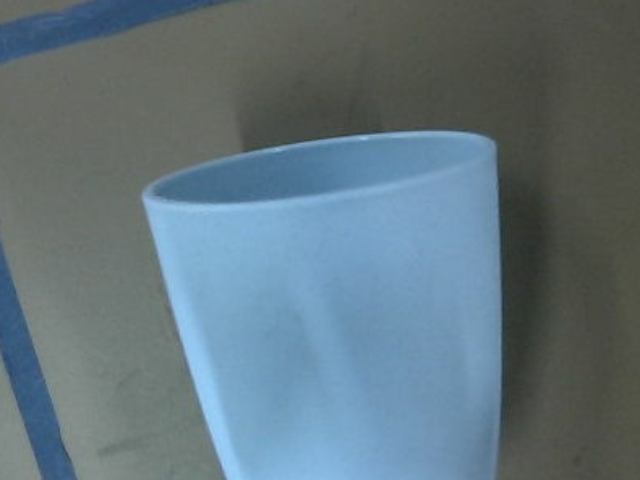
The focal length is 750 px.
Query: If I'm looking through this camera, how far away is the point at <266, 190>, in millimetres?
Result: 204 mm
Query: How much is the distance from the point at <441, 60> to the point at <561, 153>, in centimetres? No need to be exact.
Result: 4 cm
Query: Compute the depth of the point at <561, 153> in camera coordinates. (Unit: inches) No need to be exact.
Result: 8 in
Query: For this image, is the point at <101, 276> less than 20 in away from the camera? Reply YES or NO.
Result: YES
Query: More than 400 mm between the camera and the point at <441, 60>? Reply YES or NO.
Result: NO
